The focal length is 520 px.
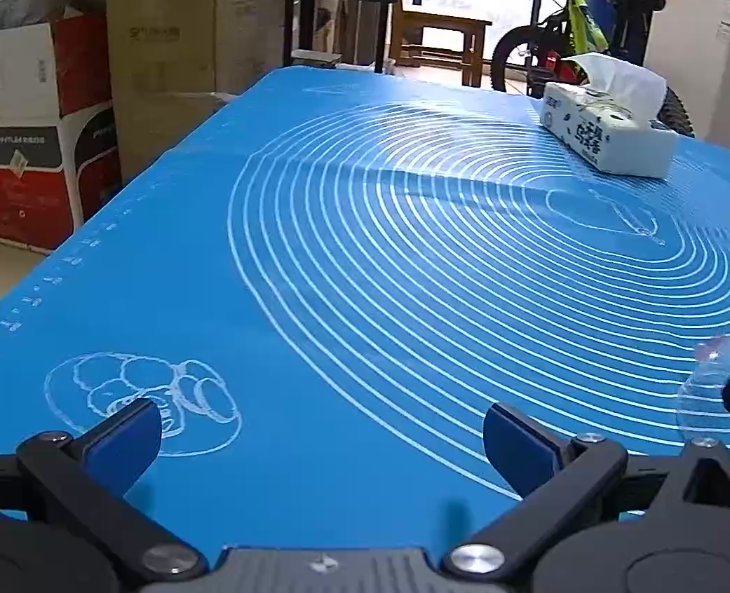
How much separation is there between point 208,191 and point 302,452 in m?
0.20

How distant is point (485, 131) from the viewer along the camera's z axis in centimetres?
47.0

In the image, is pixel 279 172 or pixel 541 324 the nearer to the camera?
pixel 541 324

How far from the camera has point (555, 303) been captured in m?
0.26

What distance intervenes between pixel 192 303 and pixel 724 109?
1493mm

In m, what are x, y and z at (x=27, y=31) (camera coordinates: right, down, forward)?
(-0.582, -0.464, 0.685)

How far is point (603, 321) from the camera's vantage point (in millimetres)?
247

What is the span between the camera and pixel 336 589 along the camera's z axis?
0.06 metres

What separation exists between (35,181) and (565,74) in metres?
1.40

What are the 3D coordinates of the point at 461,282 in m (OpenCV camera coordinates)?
(0.049, -0.007, 0.261)

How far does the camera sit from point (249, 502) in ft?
0.50

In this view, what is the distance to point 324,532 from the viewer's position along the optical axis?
14.7 centimetres

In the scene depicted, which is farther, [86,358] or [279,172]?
[279,172]

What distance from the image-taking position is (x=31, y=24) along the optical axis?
0.69m

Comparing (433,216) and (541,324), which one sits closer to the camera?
(541,324)

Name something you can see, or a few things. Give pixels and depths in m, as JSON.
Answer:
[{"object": "bicycle", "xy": [571, 27], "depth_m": 1.222}, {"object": "mat", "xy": [395, 280], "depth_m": 0.258}, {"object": "tissue box", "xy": [606, 132], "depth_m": 0.399}]

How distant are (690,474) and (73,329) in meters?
0.23

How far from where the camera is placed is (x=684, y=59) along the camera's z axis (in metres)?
1.29
